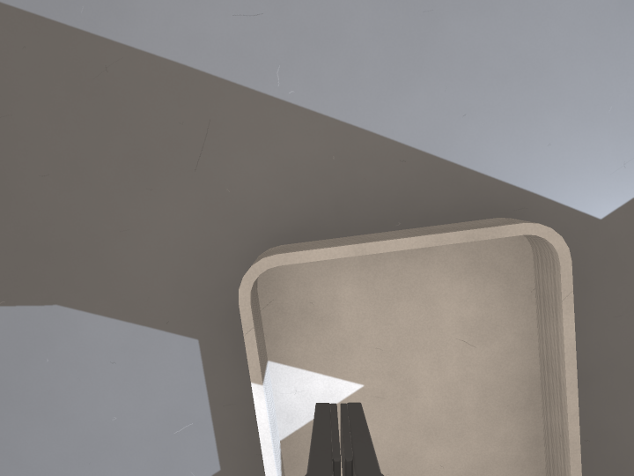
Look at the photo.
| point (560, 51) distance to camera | 18 centimetres |
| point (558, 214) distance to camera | 19 centimetres |
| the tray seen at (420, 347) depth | 19 centimetres |
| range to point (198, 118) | 18 centimetres |
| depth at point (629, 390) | 20 centimetres |
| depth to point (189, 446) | 20 centimetres |
